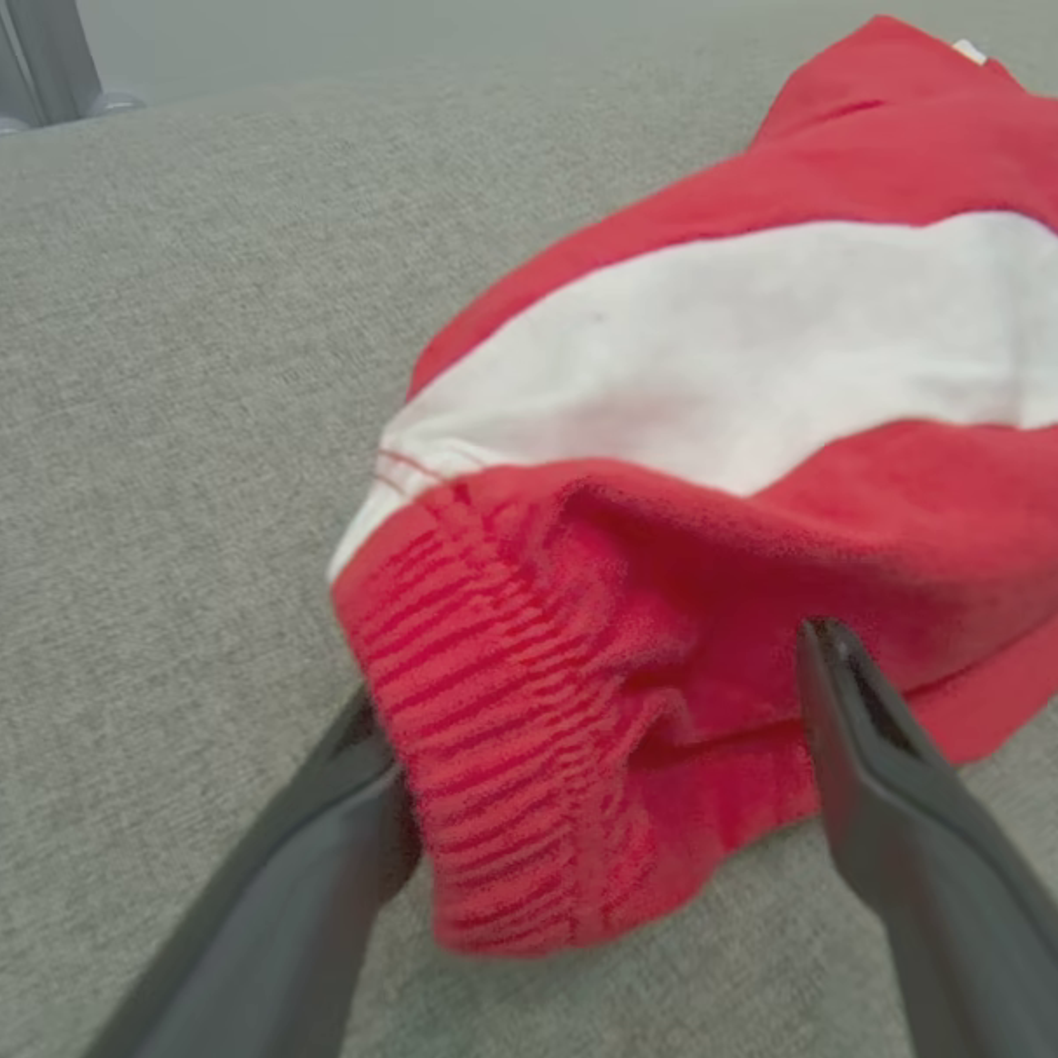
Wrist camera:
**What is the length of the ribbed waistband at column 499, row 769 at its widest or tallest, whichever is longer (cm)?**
Approx. 5.3 centimetres.

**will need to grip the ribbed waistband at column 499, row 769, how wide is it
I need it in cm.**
Approx. 2.2 centimetres.

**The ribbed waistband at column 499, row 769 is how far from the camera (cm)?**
Approx. 8.7 centimetres.

